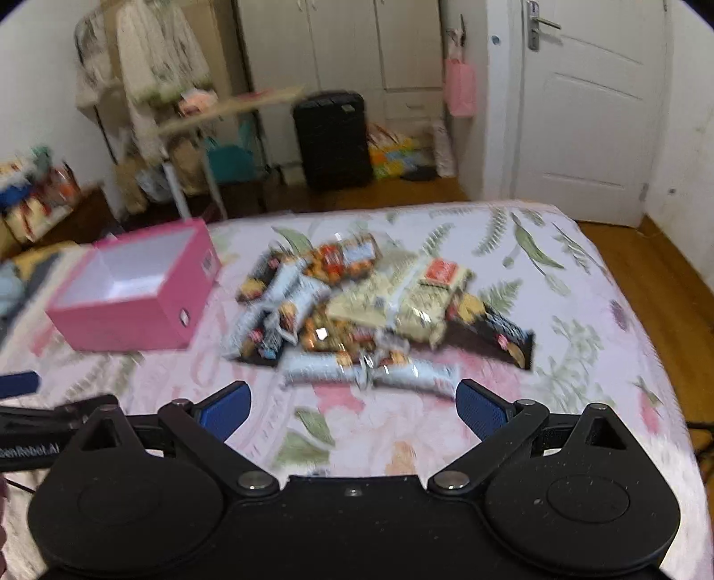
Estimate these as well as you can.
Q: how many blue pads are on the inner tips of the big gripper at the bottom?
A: There are two, one on each finger.
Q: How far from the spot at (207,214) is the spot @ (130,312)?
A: 1092mm
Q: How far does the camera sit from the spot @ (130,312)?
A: 398mm
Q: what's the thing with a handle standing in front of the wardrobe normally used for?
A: It's a suitcase, used for carrying clothes and belongings when travelling.
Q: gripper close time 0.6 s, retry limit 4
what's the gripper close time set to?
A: The gripper close time is 0.6 s.
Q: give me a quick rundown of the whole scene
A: A black gripper with blue pads faces a table covered in a floral cloth, with a pile of packaged snacks in the middle and an open pink box to the left. Behind it is a room with a pale wardrobe, a black suitcase, hanging clothes and a white door. Another dark gripper part pokes in at the left edge.
